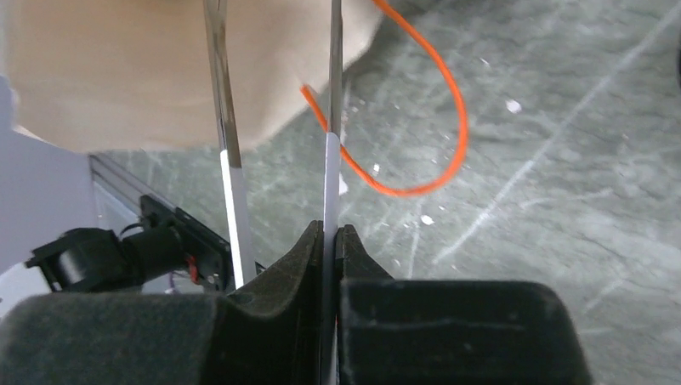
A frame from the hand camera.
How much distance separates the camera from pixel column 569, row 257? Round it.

21 centimetres.

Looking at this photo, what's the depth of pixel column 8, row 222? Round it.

59 centimetres.

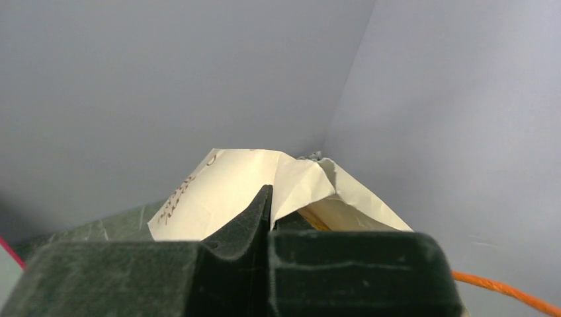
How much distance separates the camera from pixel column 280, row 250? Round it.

3 centimetres.

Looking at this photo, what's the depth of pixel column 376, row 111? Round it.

68 centimetres.

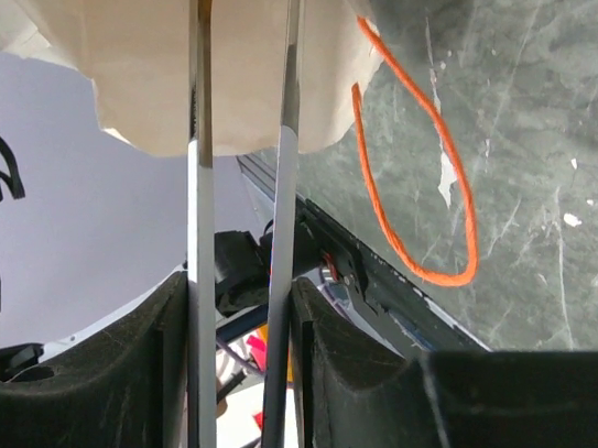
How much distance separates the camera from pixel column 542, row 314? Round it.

27 centimetres.

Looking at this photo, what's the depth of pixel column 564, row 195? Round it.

22 centimetres.

